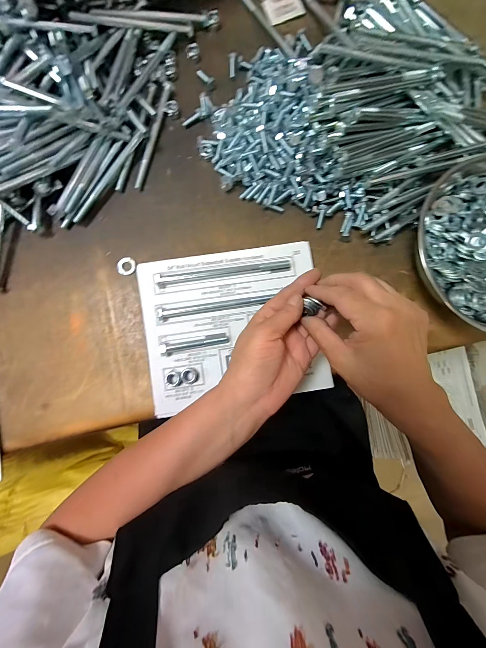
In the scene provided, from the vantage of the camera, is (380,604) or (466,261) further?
(466,261)

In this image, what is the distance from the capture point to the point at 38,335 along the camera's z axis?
0.353m

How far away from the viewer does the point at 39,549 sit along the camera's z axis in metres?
0.210

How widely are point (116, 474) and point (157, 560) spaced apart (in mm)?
92

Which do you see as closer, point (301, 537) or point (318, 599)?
point (318, 599)

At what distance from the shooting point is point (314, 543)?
19.8cm

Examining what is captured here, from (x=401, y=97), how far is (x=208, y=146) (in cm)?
28.3

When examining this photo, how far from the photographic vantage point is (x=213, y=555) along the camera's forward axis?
0.607 ft

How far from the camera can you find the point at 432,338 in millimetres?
383

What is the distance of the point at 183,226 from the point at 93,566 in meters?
0.363

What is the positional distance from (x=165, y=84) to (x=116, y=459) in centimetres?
47.5

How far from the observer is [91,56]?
36.2 cm

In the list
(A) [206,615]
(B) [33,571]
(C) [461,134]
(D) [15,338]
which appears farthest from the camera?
(C) [461,134]

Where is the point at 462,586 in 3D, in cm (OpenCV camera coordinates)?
(13.9, 16.6, 17.1)

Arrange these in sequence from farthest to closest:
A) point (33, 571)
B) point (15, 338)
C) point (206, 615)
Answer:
1. point (15, 338)
2. point (33, 571)
3. point (206, 615)

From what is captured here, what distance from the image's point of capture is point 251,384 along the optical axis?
0.224 metres

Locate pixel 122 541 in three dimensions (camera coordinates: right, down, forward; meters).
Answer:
(-0.091, 0.163, 0.206)

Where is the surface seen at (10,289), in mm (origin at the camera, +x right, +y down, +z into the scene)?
(-304, -45, 363)

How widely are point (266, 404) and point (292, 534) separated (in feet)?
0.311

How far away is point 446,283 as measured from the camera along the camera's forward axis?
353 millimetres

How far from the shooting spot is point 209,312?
347 millimetres

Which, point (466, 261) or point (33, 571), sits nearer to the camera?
point (33, 571)

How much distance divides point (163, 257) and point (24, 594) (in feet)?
1.097
